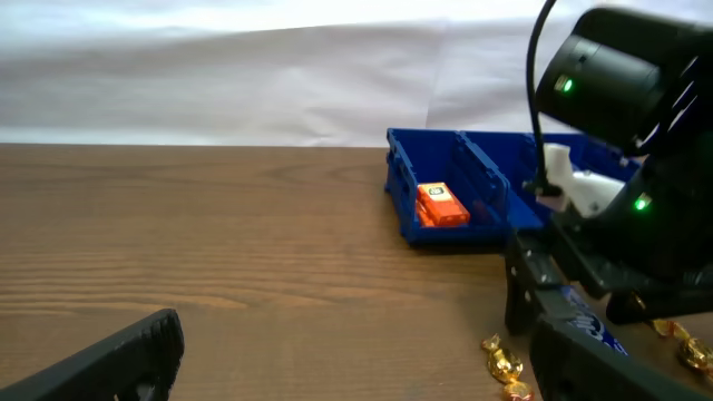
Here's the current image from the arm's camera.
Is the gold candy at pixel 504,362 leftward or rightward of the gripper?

right

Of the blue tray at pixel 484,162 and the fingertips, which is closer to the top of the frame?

the blue tray at pixel 484,162

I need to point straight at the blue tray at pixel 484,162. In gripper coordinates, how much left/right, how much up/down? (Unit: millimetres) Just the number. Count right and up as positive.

[131, -67]

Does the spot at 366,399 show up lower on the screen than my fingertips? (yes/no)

yes

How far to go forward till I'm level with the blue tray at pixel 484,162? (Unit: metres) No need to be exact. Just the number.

0.32

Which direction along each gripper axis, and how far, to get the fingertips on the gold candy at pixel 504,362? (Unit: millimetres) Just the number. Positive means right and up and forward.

[111, -158, 127]

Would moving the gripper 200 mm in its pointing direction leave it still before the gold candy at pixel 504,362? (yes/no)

no

